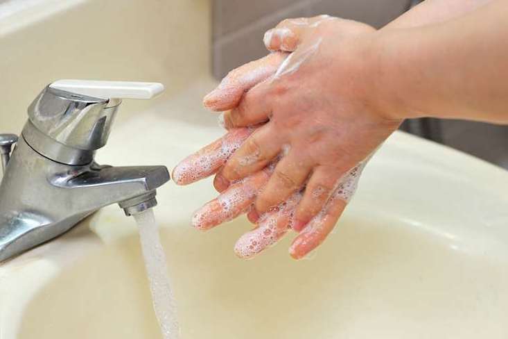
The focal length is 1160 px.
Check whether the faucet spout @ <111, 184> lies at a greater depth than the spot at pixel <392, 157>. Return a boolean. false
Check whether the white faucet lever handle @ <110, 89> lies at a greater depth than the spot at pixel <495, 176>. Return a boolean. false
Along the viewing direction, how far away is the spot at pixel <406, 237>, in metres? 0.996 metres
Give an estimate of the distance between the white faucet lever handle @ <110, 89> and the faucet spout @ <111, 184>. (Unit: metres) 0.083 metres
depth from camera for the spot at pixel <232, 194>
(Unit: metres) 0.925 metres
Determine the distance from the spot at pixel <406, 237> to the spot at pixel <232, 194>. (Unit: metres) 0.169 metres
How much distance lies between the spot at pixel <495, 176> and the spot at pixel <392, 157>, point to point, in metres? 0.096 metres
